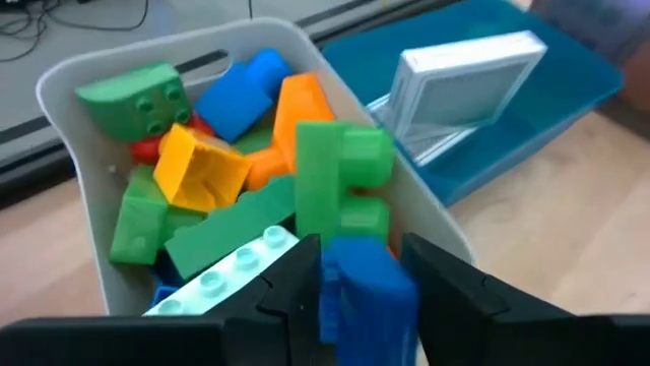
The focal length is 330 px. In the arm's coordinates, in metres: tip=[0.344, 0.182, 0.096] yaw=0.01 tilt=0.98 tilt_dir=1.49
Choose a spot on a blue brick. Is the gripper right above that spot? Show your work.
Blue brick: pixel (363, 273)
Going straight down, the gripper lands at: (357, 245)
Error right in the picture ≈ -0.001 m
Error up in the picture ≈ -0.013 m
Picture right, in the arm's axes = (cos(yaw), sin(yaw)) = (cos(0.01), sin(0.01)) = (1.000, 0.010)
Picture up, in the arm's axes = (-sin(yaw), cos(yaw)) = (-0.010, 1.000)
Move = error right * picture right + error up * picture up = -0.001 * (1.000, 0.010) + (-0.013) * (-0.010, 1.000) = (-0.001, -0.013) m
Target = tip + move = (0.344, 0.182) + (-0.001, -0.013) = (0.343, 0.169) m
Length of the move = sqrt((-0.001)^2 + (-0.013)^2) = 0.013 m
Lined up (within 0.02 m)? 0.013 < 0.02, so yes
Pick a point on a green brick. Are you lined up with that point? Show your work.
Green brick: pixel (340, 183)
Going straight down, the gripper lands at: (357, 245)
Error right in the picture ≈ -0.002 m
Error up in the picture ≈ 0.038 m
Picture right, in the arm's axes = (cos(yaw), sin(yaw)) = (cos(0.01), sin(0.01)) = (1.000, 0.010)
Picture up, in the arm's axes = (-sin(yaw), cos(yaw)) = (-0.010, 1.000)
Move = error right * picture right + error up * picture up = -0.002 * (1.000, 0.010) + 0.038 * (-0.010, 1.000) = (-0.002, 0.038) m
Target = tip + move = (0.344, 0.182) + (-0.002, 0.038) = (0.342, 0.220) m
Length of the move = sqrt((-0.002)^2 + 0.038^2) = 0.038 m
Lined up (within 0.02 m)? 0.038 >= 0.02, so no
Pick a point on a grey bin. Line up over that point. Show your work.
Grey bin: pixel (86, 191)
Going straight down, the gripper lands at: (357, 245)
Error right in the picture ≈ -0.120 m
Error up in the picture ≈ 0.040 m
Picture right, in the arm's axes = (cos(yaw), sin(yaw)) = (cos(0.01), sin(0.01)) = (1.000, 0.010)
Picture up, in the arm's axes = (-sin(yaw), cos(yaw)) = (-0.010, 1.000)
Move = error right * picture right + error up * picture up = -0.120 * (1.000, 0.010) + 0.040 * (-0.010, 1.000) = (-0.120, 0.039) m
Target = tip + move = (0.344, 0.182) + (-0.120, 0.039) = (0.224, 0.221) m
Length of the move = sqrt((-0.120)^2 + 0.039^2) = 0.126 m
Lined up already (within 0.02 m)? 0.126 >= 0.02, so no
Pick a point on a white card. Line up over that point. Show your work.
White card: pixel (462, 86)
Going straight down, the gripper lands at: (357, 245)
Error right in the picture ≈ 0.077 m
Error up in the picture ≈ 0.121 m
Picture right, in the arm's axes = (cos(yaw), sin(yaw)) = (cos(0.01), sin(0.01)) = (1.000, 0.010)
Picture up, in the arm's axes = (-sin(yaw), cos(yaw)) = (-0.010, 1.000)
Move = error right * picture right + error up * picture up = 0.077 * (1.000, 0.010) + 0.121 * (-0.010, 1.000) = (0.076, 0.122) m
Target = tip + move = (0.344, 0.182) + (0.076, 0.122) = (0.420, 0.304) m
Length of the move = sqrt(0.076^2 + 0.122^2) = 0.144 m
Lined up already (within 0.02 m)? 0.144 >= 0.02, so no
